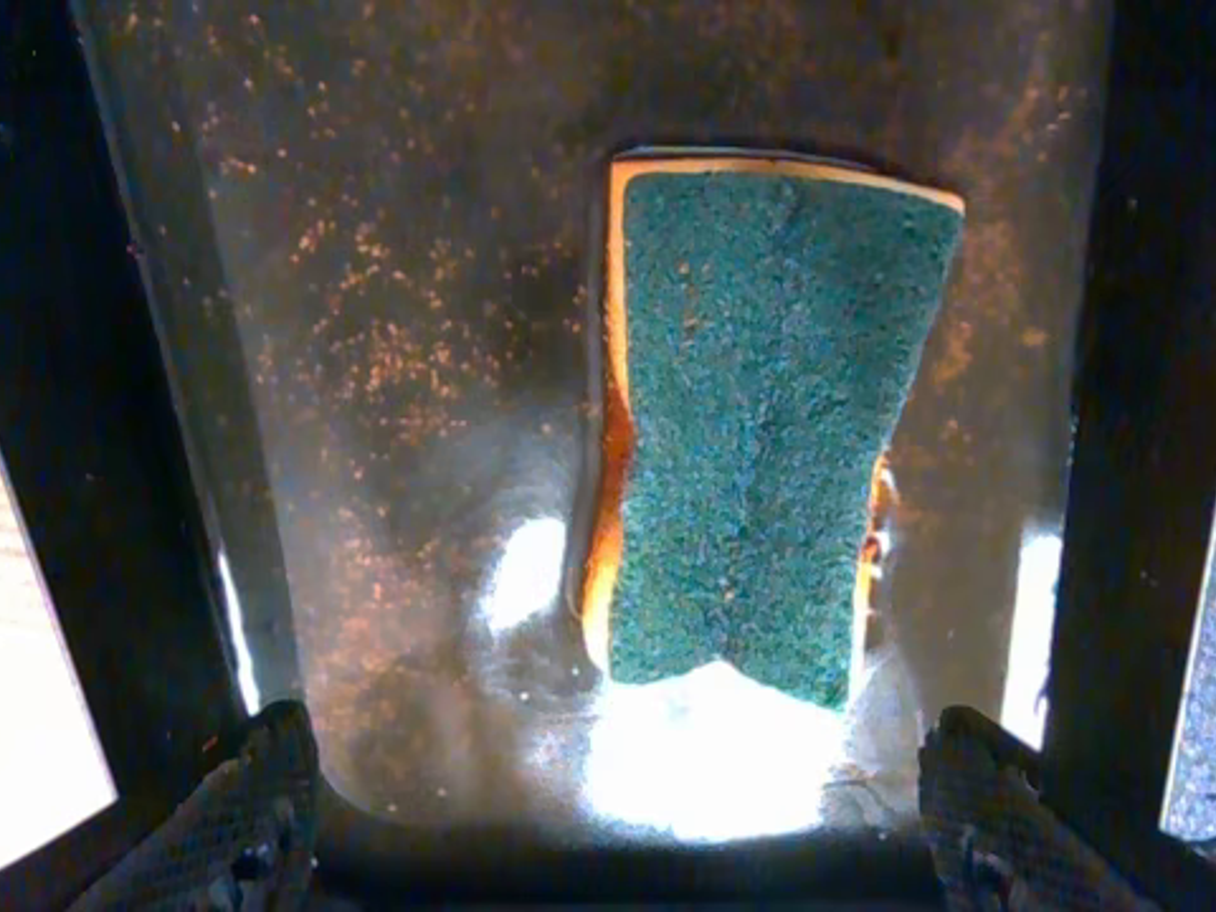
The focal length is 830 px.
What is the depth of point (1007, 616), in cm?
16.8
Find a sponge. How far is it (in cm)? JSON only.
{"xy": [779, 254], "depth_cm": 11.9}
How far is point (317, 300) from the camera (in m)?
0.153
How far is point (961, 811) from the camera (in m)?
0.086
